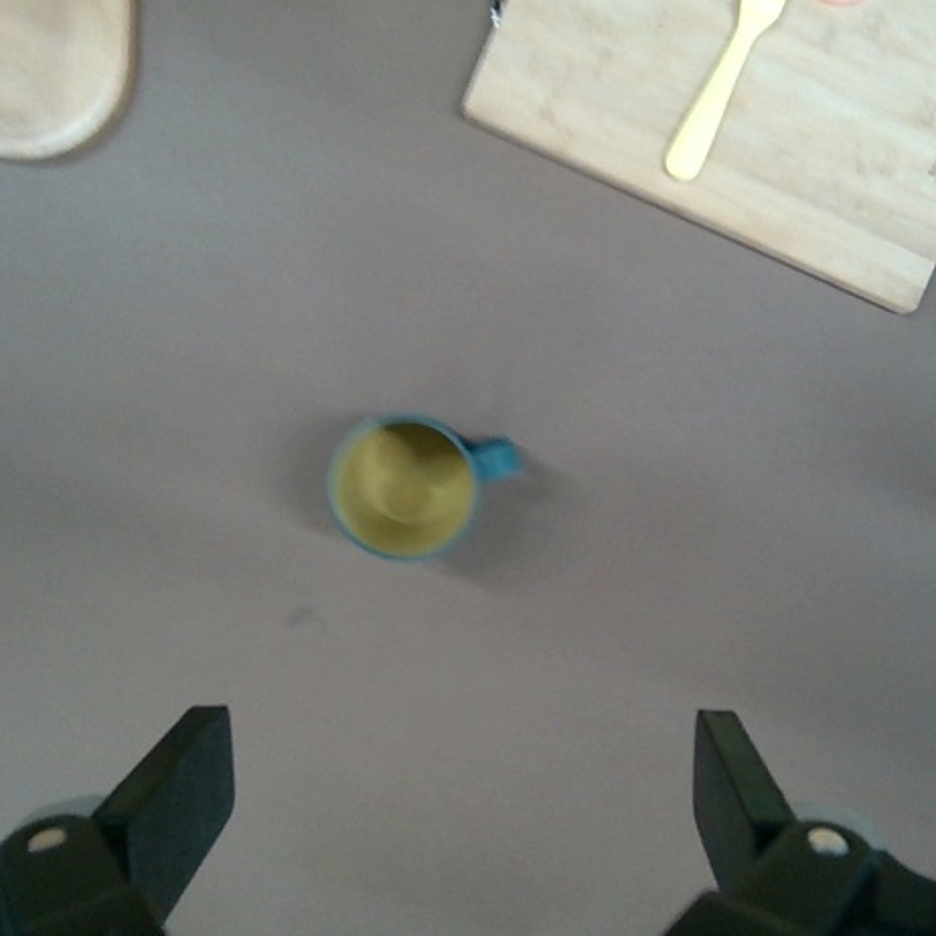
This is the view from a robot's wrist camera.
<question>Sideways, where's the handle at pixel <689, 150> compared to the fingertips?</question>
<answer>Right: 12.3 centimeters.</answer>
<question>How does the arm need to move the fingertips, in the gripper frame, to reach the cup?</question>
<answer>Left: 6.2 centimeters, up: 1.5 centimeters, forward: 36.7 centimeters.</answer>
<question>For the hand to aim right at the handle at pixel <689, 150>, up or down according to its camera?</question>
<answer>Up.</answer>
